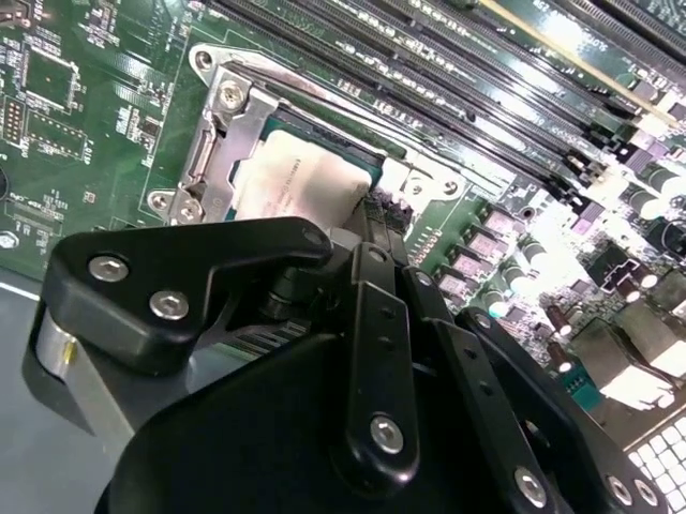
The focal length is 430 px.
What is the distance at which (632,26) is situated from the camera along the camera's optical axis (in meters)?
0.119

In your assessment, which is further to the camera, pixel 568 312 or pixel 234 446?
pixel 568 312

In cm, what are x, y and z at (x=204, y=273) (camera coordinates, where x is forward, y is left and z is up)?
(8.1, 2.6, -0.4)

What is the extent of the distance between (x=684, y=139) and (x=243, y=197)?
15.4 cm

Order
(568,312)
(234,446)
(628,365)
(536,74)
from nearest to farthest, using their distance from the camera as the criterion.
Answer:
(234,446) → (536,74) → (628,365) → (568,312)

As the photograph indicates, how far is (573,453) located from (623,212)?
11.0 cm

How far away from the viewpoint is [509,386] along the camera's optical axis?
103 mm

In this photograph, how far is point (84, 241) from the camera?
0.074 meters

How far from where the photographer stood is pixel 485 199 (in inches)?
6.20

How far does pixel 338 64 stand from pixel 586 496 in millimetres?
127

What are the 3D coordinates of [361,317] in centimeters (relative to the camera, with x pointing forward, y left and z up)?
(8.6, -0.4, -1.3)

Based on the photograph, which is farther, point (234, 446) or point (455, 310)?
point (455, 310)

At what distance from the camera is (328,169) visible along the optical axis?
0.144 meters

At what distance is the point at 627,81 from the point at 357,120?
0.087 metres

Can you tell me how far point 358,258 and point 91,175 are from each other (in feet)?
0.365

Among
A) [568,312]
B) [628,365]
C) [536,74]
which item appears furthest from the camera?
[568,312]

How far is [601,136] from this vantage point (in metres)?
0.138

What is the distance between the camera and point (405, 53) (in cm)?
13.0

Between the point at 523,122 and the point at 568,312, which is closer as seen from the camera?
the point at 523,122

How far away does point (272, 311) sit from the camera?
0.352 feet

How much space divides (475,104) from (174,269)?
0.108m

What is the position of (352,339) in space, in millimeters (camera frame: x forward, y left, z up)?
(80, -2, -16)

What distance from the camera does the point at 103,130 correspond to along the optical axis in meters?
0.149
